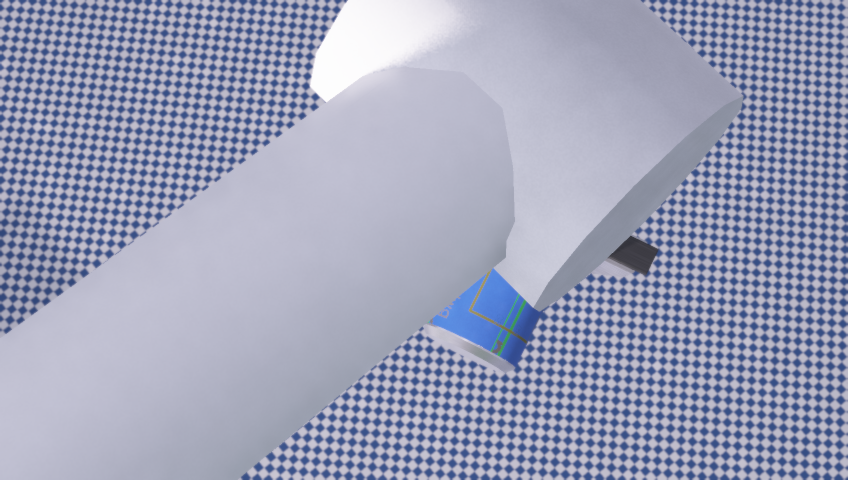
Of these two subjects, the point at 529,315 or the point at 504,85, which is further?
the point at 529,315

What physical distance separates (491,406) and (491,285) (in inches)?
43.42

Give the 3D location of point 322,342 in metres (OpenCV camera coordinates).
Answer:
(-0.030, 0.030, 0.463)

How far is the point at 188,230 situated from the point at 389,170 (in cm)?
6.2

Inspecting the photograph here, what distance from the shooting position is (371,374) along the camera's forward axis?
189.6cm

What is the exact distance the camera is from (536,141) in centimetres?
49.0

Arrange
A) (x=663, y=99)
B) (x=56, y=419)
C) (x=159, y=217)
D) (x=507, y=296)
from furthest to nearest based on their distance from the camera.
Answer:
(x=159, y=217), (x=507, y=296), (x=663, y=99), (x=56, y=419)

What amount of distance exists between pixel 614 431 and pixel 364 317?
1.443 meters

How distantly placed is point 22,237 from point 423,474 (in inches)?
22.35

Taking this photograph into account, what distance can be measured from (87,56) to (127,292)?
63.27 inches

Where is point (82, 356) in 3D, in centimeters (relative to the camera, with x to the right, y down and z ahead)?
(-9.4, 3.2, 43.6)

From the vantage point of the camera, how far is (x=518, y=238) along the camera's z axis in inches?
19.74

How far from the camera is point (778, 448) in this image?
1874 millimetres

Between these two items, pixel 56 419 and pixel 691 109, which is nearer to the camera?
pixel 56 419

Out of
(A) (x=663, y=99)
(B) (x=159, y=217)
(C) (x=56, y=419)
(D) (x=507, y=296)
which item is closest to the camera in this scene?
(C) (x=56, y=419)

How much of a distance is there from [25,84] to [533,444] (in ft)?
2.539

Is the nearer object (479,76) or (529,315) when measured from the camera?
(479,76)

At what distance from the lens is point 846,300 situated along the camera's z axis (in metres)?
1.922

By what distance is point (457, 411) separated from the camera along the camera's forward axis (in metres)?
1.884

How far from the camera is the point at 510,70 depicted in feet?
1.611

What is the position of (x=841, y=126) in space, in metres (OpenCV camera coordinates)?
(0.520, -0.141, 1.981)

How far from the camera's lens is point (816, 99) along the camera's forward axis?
1991 millimetres

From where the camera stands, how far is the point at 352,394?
188.9 cm
